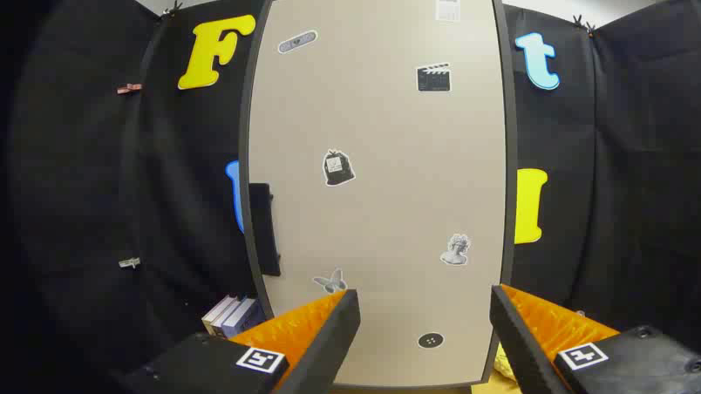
From where the picture was taken, the shoe cabinet door at (382, 186) is about 35.5 cm away.
The point at (480, 207) lies at roughly 33.5 cm from the camera.
Looking through the camera, the point at (468, 193) is about 33.5 cm away.
The straight-line distance between the point at (558, 187) and the shoe cabinet door at (382, 186) is 85.7 cm.
